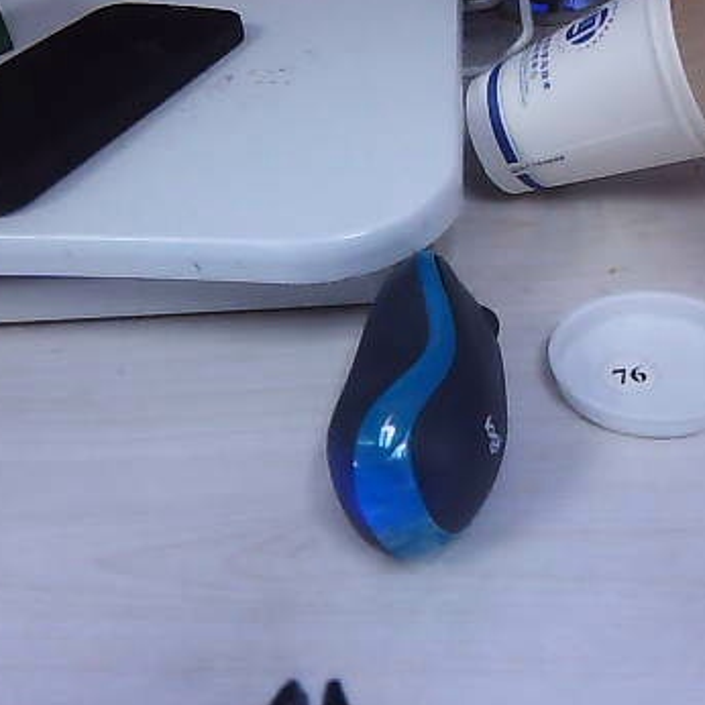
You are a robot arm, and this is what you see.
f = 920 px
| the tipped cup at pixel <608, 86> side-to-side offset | 8 centimeters right |
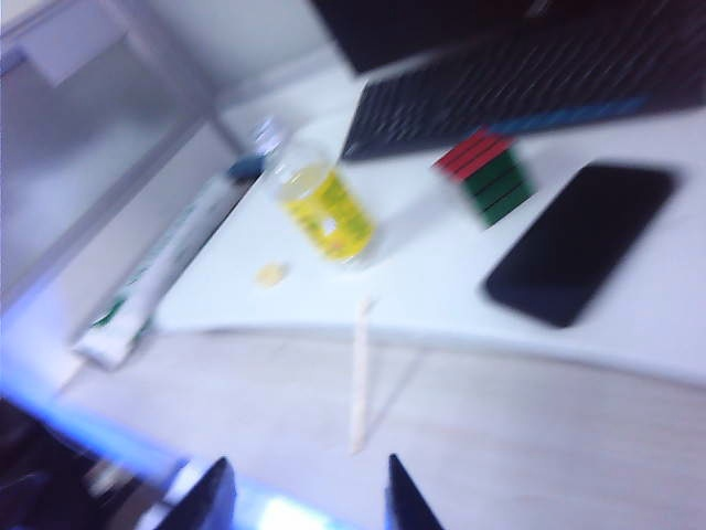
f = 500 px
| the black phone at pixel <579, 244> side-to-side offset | 17 centimeters right |
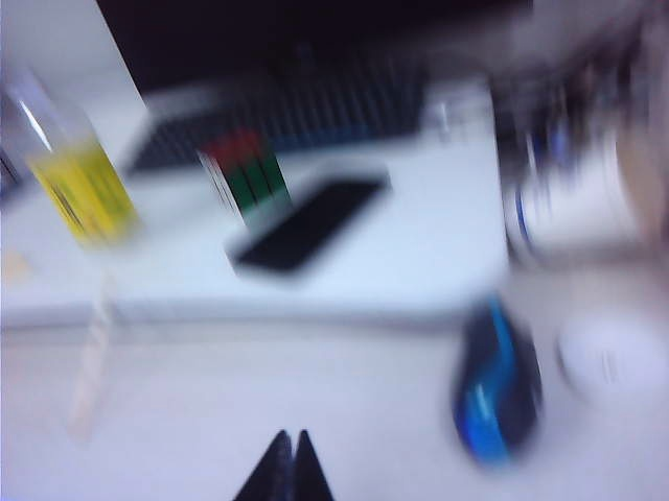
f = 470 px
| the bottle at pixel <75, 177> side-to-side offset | 24 centimeters left |
